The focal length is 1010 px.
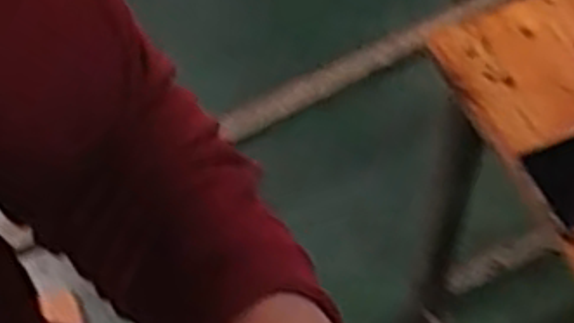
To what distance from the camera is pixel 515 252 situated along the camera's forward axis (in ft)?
4.03

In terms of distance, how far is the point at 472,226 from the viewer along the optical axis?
145.1cm

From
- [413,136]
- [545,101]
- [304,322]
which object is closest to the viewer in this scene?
[304,322]

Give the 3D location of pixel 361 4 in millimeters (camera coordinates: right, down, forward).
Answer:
(134, -283, 1816)

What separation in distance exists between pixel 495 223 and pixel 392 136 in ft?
0.64

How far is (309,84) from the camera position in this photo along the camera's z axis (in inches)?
46.74

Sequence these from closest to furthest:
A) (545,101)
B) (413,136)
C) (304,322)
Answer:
(304,322) < (545,101) < (413,136)

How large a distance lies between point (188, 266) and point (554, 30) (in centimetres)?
52.6

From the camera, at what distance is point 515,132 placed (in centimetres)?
74.9

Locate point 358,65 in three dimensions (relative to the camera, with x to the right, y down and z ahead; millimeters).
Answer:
(83, -112, 1175)

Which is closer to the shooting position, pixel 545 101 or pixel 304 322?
pixel 304 322

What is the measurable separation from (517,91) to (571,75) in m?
0.05

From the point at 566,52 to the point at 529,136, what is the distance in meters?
0.09

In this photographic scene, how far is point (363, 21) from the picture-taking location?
1.82 m

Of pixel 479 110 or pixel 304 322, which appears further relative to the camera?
pixel 479 110

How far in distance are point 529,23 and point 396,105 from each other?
24.15 inches

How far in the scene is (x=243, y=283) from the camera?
346 mm

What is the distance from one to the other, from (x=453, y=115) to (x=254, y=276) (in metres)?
1.07

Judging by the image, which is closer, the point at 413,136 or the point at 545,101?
the point at 545,101

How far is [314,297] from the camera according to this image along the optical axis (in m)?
0.35

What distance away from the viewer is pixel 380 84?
1422mm

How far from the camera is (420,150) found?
1.42m

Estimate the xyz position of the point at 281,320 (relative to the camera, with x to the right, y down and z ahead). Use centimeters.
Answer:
(-0.2, 5.2, 33.1)
